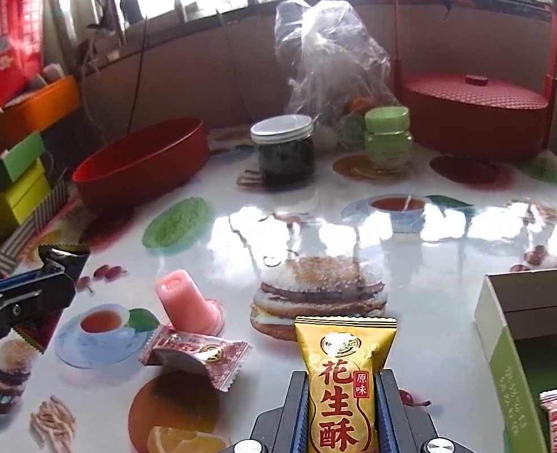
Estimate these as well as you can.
the pink jelly cup at x=184, y=302 further from lens than the yellow peanut crisp packet at x=344, y=403 Answer: Yes.
Let me know the depth of the red-white wrapped candy at x=195, y=359. Answer in cm. Round it. Say it as you would aloud. Answer: Nineteen centimetres.
What's the distance to the spot at pixel x=420, y=190 from the camera position? Answer in cm. Round it. Say it as you would aloud. Answer: Thirty-three centimetres.
Which is more close to camera, the green-and-white box at x=501, y=359 or the spot at pixel x=433, y=311? Answer: The green-and-white box at x=501, y=359.
Seen from the camera, which is farther off, the spot at pixel x=465, y=231 or the spot at pixel x=341, y=175? Answer: The spot at pixel x=341, y=175.
Measure how far the yellow peanut crisp packet at x=344, y=403 and the pink jelly cup at x=184, y=302 are from each other. Answer in cm. Round it. Say it as you would aloud. Answer: Fourteen centimetres.
Does the spot at pixel x=50, y=306 appear deeper in the image than the spot at pixel x=235, y=177? Answer: No.
From where this photo was taken, how far away is the spot at pixel x=307, y=452? Answer in cm. Round it. Say it as you would aloud. Answer: Eight centimetres.
